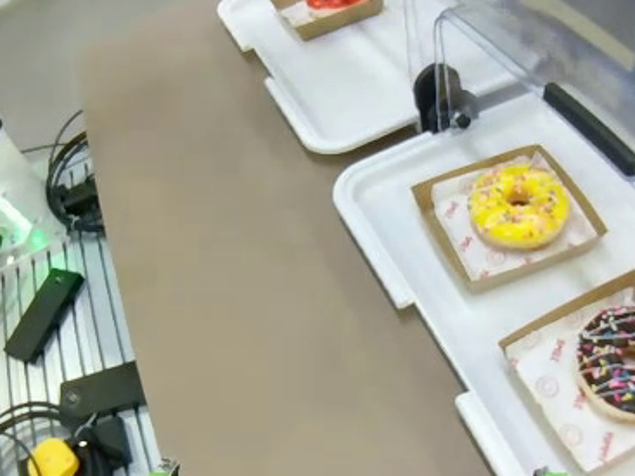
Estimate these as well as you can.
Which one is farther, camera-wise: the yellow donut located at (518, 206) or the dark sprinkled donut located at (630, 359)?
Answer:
the yellow donut
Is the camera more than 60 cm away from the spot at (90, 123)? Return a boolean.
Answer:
true
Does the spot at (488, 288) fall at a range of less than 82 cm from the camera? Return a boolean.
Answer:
true
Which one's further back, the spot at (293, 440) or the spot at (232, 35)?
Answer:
the spot at (232, 35)
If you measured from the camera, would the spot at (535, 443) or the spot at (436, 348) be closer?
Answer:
the spot at (535, 443)
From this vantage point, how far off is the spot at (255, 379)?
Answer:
approximately 53.6 cm
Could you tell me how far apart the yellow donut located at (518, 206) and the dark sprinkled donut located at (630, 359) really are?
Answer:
approximately 18.3 cm
